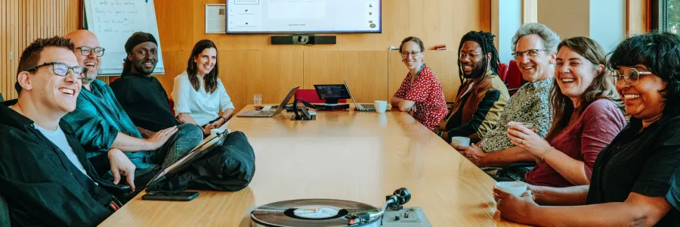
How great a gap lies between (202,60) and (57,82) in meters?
2.87

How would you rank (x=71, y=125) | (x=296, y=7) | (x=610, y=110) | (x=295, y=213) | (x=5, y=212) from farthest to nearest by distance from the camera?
(x=296, y=7)
(x=71, y=125)
(x=610, y=110)
(x=5, y=212)
(x=295, y=213)

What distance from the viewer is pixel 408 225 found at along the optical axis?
3.84 feet

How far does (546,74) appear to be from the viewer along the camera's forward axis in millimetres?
2914

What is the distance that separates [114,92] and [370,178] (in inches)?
98.1

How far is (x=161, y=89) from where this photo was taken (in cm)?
405

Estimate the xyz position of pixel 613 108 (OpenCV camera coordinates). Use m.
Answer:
(0.92, -0.02, 2.10)

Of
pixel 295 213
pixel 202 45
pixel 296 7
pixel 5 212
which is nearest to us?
pixel 295 213

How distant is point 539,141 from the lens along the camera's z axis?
213cm

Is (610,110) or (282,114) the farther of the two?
(282,114)

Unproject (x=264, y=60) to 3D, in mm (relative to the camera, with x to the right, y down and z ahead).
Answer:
(-865, -613, 7203)

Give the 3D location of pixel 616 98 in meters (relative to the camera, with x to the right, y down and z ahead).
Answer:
(0.96, -0.05, 2.17)

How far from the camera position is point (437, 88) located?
477 centimetres

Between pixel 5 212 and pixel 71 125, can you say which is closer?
pixel 5 212

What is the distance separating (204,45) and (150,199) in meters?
3.52

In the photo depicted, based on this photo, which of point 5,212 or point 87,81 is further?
point 87,81

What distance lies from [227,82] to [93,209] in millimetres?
5625

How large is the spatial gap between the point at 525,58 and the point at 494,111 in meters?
0.73

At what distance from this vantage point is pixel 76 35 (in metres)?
3.25

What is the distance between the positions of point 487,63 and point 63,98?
8.93 ft

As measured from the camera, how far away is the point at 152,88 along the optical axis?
3.93 metres

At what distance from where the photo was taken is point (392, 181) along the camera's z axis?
69.9 inches

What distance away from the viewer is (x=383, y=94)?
7.21m
